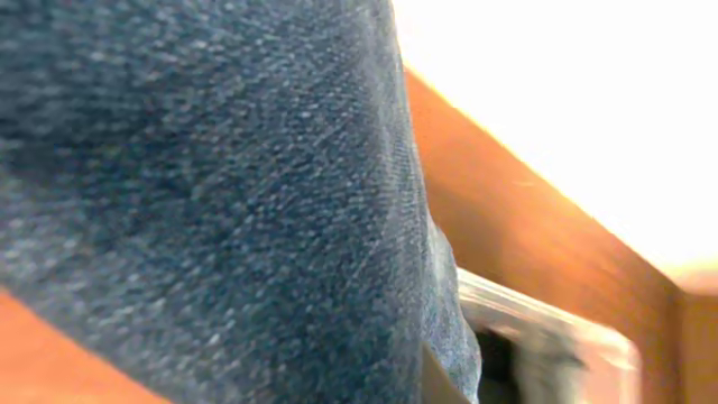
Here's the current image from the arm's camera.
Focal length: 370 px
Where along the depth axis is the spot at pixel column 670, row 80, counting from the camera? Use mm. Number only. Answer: 430
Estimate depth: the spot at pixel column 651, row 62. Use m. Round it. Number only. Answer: 0.42
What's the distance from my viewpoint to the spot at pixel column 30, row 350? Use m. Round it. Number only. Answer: 0.25
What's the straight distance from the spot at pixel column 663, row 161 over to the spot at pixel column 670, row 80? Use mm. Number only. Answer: 175
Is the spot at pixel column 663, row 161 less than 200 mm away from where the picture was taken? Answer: no
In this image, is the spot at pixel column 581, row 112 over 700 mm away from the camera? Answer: no
